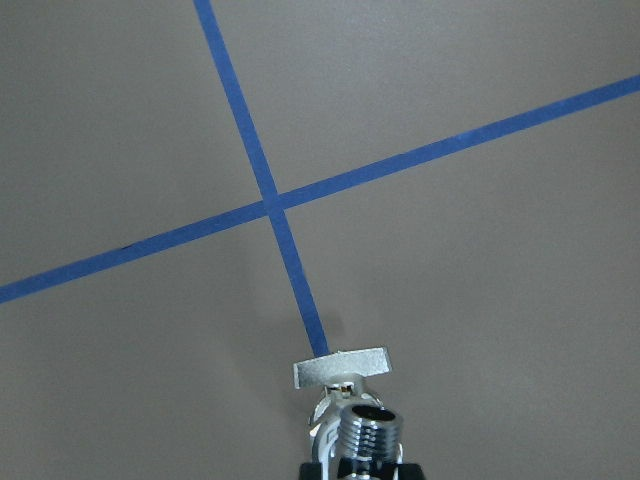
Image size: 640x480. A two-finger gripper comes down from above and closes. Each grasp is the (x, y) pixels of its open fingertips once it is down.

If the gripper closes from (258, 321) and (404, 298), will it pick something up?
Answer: No

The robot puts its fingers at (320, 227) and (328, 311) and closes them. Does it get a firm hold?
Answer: No

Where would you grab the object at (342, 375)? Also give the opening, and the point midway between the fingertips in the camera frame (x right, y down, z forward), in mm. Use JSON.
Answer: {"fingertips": [[334, 324], [347, 398]], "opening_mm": 40, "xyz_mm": [11, 68, 253]}

